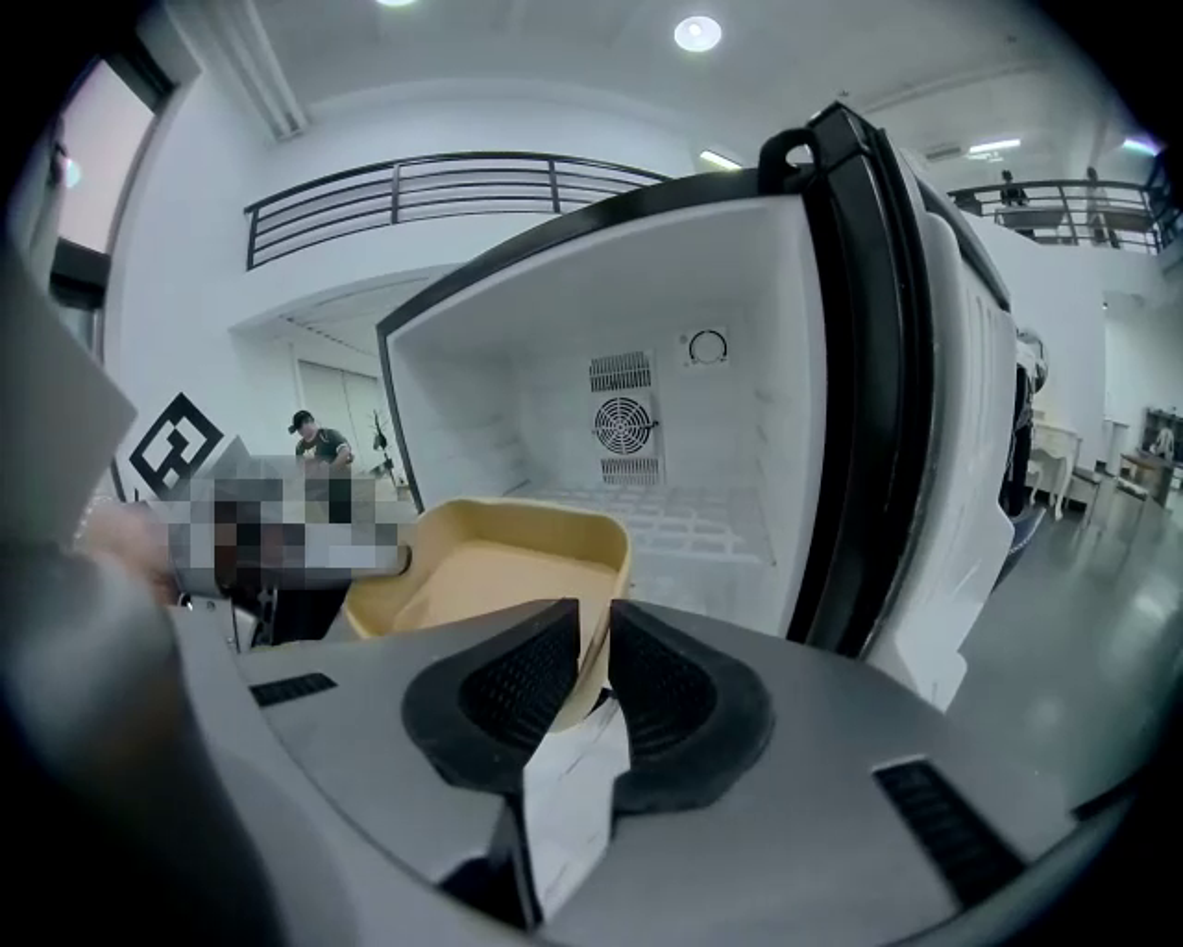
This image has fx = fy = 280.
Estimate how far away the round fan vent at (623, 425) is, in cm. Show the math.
Real span ≈ 7.9 cm
Edge pixels: (602, 405), (643, 445)
Apparent span = √((643 − 602)² + (445 − 405)²) = 57 px
Distance = focal length × real span / apparent span = 280 × 7.9 / 57 = 38.8 cm
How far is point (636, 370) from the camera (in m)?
0.361
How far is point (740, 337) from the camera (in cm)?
29.2
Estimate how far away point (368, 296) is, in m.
2.224
